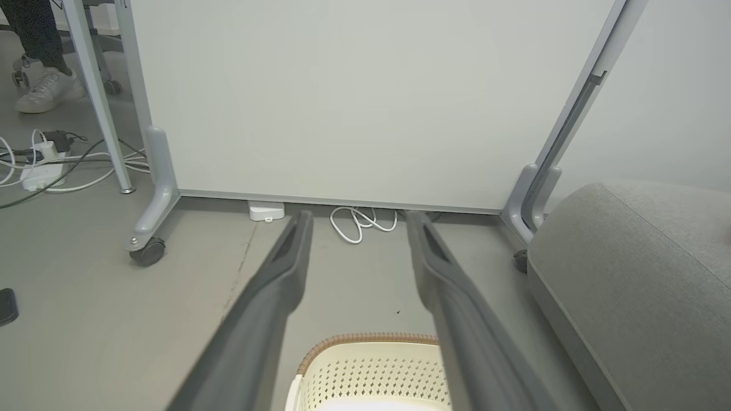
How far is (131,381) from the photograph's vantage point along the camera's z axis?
18.35 inches

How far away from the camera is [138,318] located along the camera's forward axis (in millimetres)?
548

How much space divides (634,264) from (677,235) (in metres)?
0.070

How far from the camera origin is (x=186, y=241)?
2.354 ft

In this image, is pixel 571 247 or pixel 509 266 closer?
pixel 571 247

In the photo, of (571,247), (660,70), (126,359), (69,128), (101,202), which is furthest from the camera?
(69,128)

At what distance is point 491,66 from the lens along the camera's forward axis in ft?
2.126

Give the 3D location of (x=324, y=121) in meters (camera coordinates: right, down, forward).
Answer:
(-0.094, -0.193, 0.686)

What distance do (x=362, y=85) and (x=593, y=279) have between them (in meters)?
0.574

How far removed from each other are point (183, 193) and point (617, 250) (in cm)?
92.2

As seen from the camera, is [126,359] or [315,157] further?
[315,157]

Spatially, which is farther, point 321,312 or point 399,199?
point 399,199

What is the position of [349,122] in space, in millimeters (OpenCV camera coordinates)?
(-37, -194, 692)

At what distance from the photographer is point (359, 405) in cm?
47.6

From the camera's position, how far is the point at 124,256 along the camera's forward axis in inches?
25.76

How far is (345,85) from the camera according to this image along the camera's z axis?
644mm

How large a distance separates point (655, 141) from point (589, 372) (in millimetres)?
708

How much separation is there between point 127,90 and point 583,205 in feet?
6.247

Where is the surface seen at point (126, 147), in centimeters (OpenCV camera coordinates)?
(-83.4, -20.1, 102.6)

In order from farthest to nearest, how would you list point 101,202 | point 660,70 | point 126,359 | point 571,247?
point 101,202 → point 660,70 → point 571,247 → point 126,359

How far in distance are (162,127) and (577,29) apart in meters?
0.934

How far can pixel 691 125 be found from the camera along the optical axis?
0.781 metres

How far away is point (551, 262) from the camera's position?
0.605 metres
